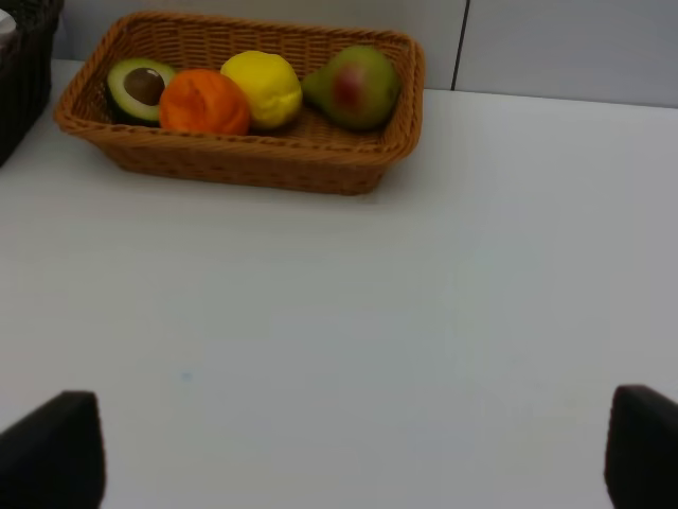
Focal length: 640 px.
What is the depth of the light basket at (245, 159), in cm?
51.7
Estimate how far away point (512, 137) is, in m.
0.597
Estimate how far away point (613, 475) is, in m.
0.118
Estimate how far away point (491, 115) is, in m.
0.622
